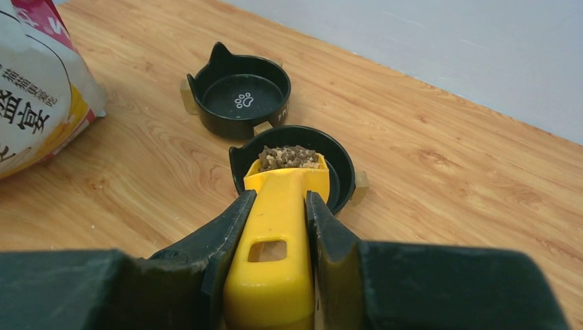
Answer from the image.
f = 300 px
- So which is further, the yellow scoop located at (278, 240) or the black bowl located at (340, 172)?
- The black bowl
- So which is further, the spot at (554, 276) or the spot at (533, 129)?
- The spot at (533, 129)
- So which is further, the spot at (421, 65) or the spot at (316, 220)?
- The spot at (421, 65)
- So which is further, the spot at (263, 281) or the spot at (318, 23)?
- The spot at (318, 23)
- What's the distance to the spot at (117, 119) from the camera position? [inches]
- 16.2 in
